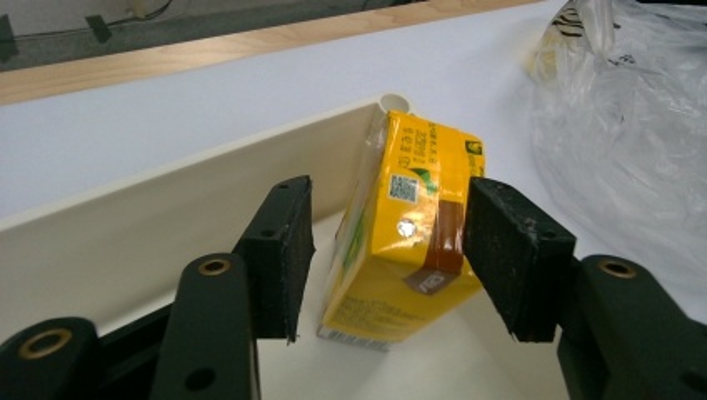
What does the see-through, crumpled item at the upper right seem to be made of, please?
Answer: It seems to be made of thin, clear plastic.
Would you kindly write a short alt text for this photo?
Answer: Two black gripper fingers on either side of a yellow carton standing in the corner of an off-white tray.
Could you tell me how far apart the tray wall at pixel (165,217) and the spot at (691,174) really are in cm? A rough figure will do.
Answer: 28
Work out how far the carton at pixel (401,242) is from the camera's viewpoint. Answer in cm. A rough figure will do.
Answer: 12
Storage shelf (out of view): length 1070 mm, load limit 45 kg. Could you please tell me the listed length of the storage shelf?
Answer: The storage shelf is listed as 1070 mm long.
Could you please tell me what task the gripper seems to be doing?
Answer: The gripper seems to be picking up or placing a yellow carton in a pale tray.
